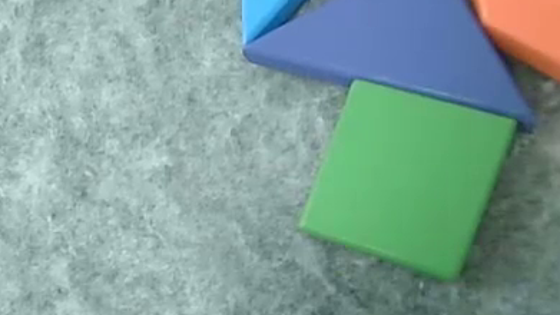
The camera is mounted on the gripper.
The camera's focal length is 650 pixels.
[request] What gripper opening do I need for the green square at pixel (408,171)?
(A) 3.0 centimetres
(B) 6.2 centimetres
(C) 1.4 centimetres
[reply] A
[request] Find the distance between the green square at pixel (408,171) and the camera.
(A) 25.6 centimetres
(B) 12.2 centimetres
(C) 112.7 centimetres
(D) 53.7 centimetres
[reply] B
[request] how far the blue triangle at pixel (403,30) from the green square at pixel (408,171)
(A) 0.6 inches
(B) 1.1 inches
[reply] B
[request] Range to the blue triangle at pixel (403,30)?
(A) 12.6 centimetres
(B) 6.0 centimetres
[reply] A
